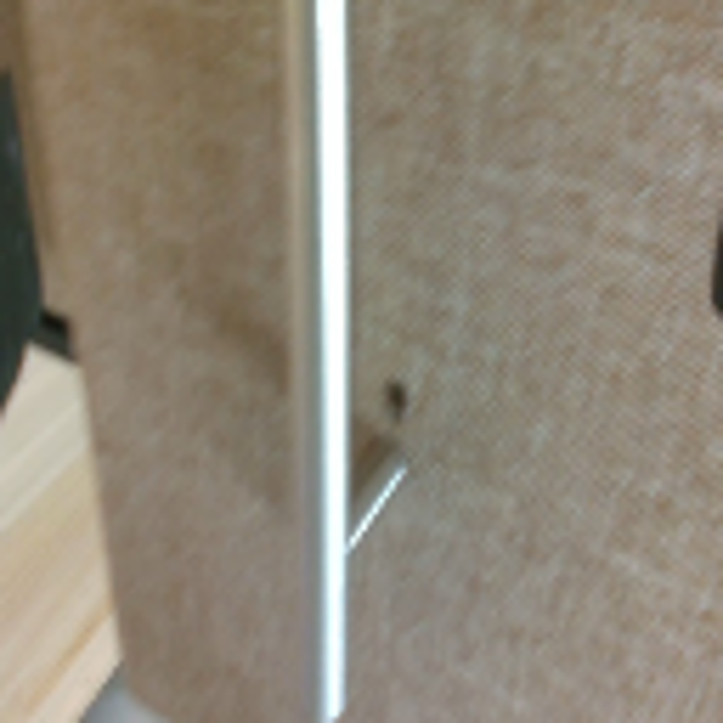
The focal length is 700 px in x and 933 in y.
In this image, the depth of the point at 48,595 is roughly 22 inches.
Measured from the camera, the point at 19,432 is 20 inches away.
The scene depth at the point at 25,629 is 21 inches.
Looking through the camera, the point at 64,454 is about 22 inches away.
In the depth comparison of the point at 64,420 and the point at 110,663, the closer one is the point at 64,420.
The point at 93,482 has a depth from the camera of 23 inches.
